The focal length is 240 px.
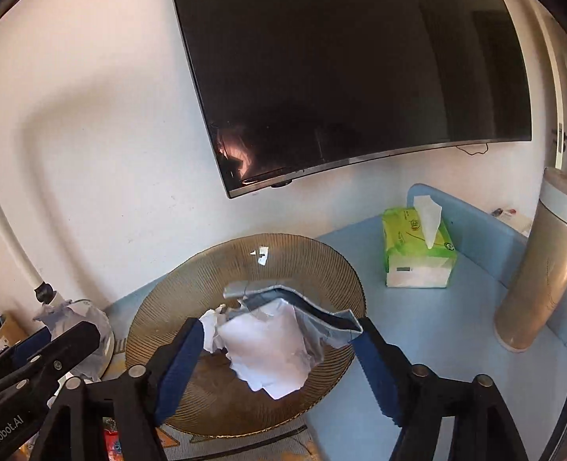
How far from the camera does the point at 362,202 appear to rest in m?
0.449

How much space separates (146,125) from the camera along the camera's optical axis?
0.279m

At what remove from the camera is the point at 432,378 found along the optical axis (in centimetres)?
5.8

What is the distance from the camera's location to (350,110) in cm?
26.0

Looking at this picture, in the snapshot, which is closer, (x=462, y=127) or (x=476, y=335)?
(x=476, y=335)

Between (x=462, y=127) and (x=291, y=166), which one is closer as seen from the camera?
(x=291, y=166)

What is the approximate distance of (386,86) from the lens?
25.9 cm

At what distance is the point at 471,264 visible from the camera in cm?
30.0

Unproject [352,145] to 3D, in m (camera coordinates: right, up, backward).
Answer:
(0.084, 0.106, -0.279)

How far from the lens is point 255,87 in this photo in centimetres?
22.1

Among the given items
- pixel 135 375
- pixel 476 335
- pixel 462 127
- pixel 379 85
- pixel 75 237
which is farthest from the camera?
pixel 462 127

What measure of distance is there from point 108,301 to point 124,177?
9.39 inches

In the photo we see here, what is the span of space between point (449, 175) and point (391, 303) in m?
0.425

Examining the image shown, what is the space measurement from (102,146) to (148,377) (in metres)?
0.342

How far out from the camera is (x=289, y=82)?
0.747 ft

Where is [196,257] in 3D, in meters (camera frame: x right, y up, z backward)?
(-0.124, -0.037, -0.332)

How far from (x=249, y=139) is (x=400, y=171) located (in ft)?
1.127

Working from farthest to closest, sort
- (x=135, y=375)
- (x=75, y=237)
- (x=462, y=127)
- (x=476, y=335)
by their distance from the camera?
(x=462, y=127)
(x=75, y=237)
(x=476, y=335)
(x=135, y=375)

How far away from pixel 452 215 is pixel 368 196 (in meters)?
0.166

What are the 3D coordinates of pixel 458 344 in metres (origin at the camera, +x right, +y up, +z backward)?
(0.202, -0.123, -0.202)

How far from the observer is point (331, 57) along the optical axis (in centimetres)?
22.6

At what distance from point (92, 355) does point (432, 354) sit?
1.488 ft
